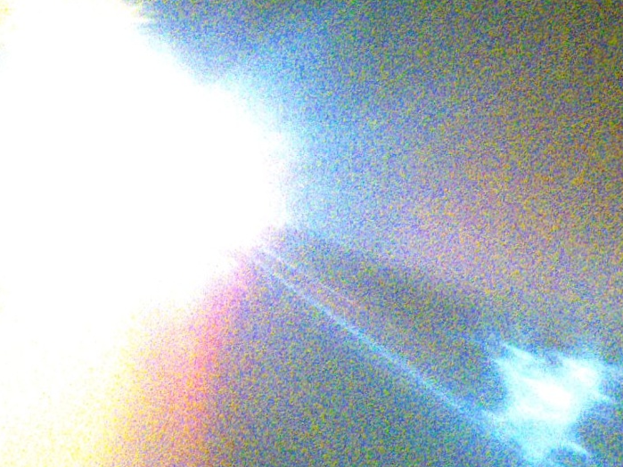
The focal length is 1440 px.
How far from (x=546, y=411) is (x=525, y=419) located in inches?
8.4

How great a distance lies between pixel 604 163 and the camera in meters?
12.5

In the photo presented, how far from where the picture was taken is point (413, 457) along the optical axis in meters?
7.66

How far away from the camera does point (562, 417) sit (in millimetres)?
8663

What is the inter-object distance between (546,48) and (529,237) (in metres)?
1.76

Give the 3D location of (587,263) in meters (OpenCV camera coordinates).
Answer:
(2.32, 0.23, 12.46)

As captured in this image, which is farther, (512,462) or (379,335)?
(379,335)

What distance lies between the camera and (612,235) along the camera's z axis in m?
12.1

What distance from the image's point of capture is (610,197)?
482 inches

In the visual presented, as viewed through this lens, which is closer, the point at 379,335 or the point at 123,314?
the point at 379,335

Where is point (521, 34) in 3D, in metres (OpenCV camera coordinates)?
(2.11, -1.92, 14.76)

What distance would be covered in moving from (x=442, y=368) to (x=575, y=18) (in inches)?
154

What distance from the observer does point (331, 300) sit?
54.3 ft

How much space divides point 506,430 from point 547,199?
5.88m

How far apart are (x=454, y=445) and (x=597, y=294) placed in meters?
4.67

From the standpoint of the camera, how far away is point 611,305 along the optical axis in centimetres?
1206

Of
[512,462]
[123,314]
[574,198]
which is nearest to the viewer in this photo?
[512,462]

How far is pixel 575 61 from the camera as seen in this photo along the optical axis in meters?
13.3

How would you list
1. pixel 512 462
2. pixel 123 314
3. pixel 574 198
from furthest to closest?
1. pixel 123 314
2. pixel 574 198
3. pixel 512 462

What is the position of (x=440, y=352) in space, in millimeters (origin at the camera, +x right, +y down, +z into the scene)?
(1058, 938, 12143)

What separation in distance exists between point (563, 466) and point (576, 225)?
5.51 meters

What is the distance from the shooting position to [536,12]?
14181 mm

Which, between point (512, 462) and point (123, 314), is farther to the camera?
point (123, 314)
